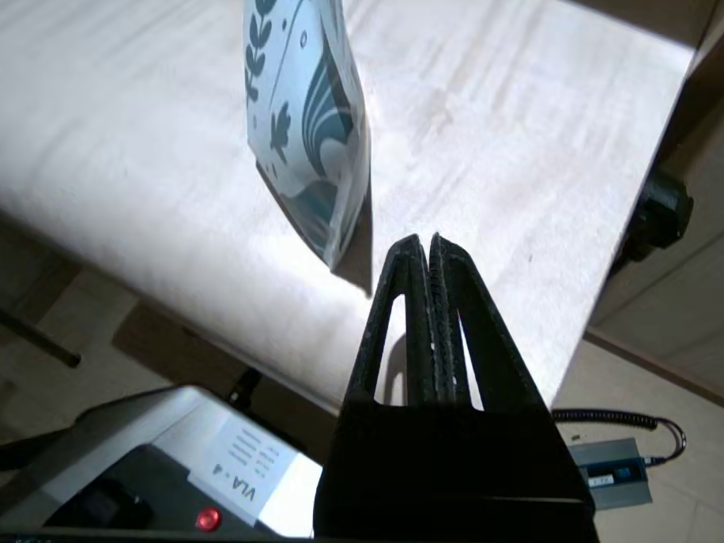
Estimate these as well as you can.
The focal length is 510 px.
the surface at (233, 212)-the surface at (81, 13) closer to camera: The surface at (233, 212)
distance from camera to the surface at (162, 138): 212 millimetres
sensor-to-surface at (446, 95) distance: 219 millimetres
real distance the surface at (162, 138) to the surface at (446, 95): 120 millimetres
